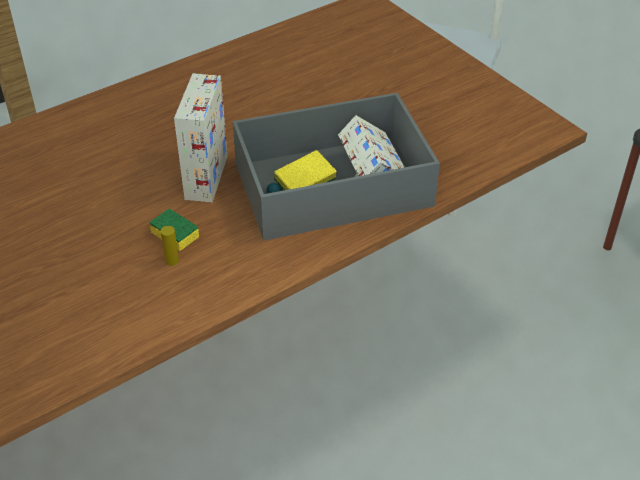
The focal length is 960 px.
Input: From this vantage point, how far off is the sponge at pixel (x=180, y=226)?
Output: 1.97 metres.
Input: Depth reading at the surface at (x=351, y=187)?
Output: 1.95 metres.
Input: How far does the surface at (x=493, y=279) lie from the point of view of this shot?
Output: 3.00 metres.
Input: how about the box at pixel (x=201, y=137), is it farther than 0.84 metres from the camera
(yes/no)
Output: Yes.
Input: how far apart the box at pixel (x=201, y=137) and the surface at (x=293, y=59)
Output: 0.60 metres.
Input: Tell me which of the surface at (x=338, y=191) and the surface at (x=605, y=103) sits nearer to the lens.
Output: The surface at (x=338, y=191).
